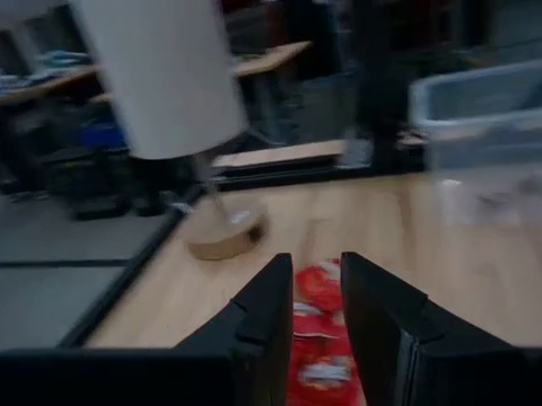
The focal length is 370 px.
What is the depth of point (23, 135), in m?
3.210
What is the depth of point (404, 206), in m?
0.538
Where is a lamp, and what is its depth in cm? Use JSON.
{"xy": [156, 40], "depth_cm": 40.1}
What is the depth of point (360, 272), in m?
0.088
